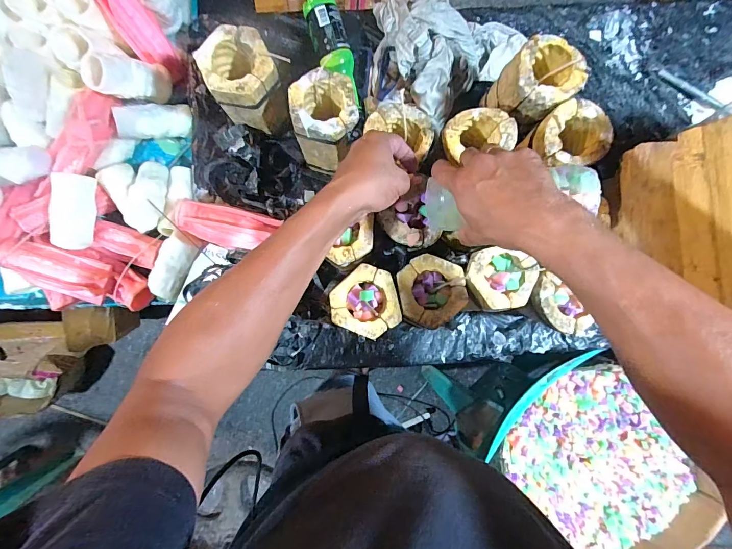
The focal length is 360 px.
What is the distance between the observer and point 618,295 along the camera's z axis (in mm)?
272

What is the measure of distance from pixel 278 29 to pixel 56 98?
397mm

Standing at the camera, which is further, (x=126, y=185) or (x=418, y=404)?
(x=418, y=404)

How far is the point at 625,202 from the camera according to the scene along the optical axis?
0.481 m

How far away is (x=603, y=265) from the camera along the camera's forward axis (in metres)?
0.278

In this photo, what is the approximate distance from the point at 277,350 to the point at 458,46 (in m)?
0.559

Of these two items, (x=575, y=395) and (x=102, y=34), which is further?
(x=575, y=395)

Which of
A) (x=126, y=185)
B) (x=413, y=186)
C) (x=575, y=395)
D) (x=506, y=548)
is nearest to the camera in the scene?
(x=506, y=548)

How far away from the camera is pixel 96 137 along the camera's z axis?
0.530 m

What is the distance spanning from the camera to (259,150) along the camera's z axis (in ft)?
1.946

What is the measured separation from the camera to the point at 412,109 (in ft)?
1.498

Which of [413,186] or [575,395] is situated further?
[575,395]

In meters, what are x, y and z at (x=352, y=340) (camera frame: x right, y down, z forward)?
(-0.023, 0.111, 0.601)

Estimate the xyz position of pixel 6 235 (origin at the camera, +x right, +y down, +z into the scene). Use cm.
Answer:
(-56.5, -6.1, 56.4)

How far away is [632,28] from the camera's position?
2.027ft

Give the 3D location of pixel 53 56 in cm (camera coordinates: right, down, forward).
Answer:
(-48.9, -34.1, 56.1)

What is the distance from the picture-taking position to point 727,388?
0.779 feet

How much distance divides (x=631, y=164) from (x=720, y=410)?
34.2 cm

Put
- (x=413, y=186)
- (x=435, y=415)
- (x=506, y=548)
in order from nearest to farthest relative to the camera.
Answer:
(x=506, y=548) < (x=413, y=186) < (x=435, y=415)

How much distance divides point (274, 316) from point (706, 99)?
2.598 ft

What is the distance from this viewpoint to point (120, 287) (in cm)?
58.3

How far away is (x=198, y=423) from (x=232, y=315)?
8.9 cm

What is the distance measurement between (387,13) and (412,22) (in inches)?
2.28
